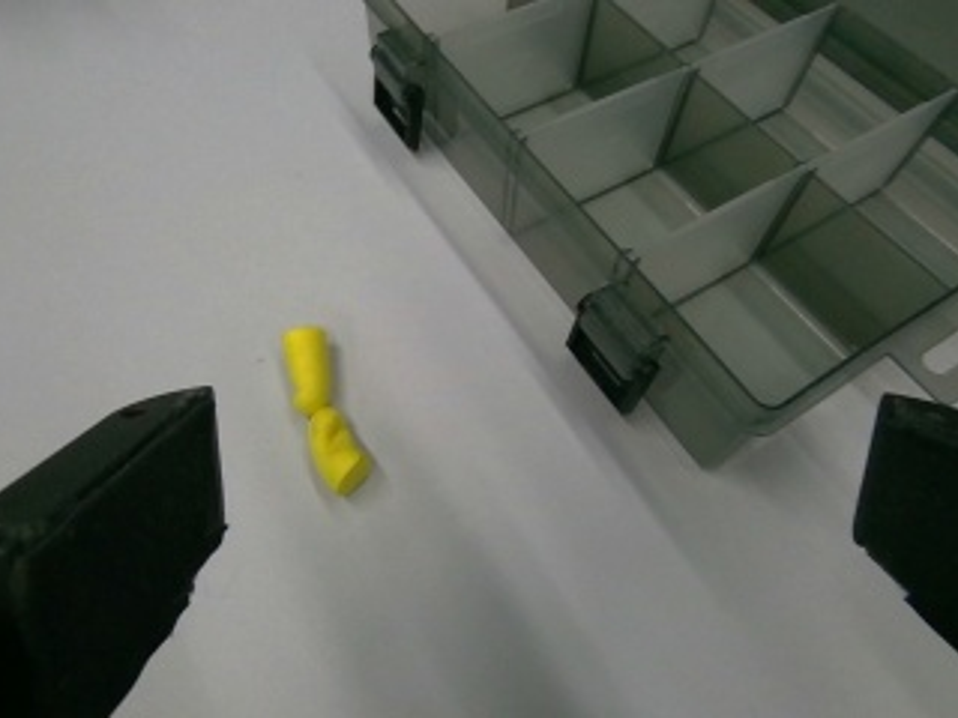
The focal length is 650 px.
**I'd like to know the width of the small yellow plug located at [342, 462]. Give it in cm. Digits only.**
1.2

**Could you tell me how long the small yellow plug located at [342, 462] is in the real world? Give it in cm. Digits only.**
2.1

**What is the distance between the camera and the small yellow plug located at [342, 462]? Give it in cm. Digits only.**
16.5

